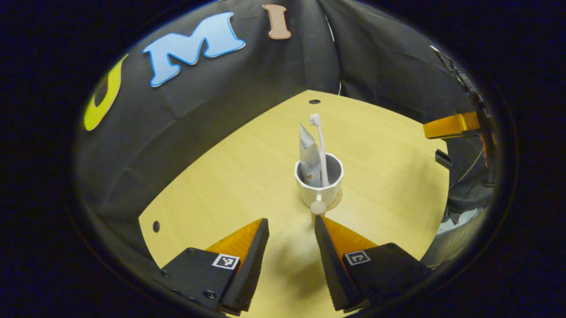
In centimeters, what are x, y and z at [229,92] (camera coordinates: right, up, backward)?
(-16.0, 24.0, -35.6)

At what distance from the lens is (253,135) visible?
427 millimetres

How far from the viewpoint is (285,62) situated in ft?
1.26

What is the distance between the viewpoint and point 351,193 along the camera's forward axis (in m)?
0.25

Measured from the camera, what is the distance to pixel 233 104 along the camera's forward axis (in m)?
0.39

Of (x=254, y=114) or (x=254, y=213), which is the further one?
(x=254, y=114)

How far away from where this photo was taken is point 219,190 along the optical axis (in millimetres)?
319

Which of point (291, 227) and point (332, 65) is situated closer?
point (291, 227)

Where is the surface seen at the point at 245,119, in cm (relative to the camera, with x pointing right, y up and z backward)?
(-12.9, 16.8, -45.8)

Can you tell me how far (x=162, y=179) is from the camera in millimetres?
342

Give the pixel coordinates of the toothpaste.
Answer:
(308, 160)

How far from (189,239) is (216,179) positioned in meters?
0.20

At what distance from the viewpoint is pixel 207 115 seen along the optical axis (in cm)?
36.0

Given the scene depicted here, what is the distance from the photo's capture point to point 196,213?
284 millimetres

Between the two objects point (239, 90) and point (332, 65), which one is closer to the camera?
point (239, 90)

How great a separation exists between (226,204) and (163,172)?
0.881 ft

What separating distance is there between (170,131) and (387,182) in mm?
567

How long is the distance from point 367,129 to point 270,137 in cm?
29.0
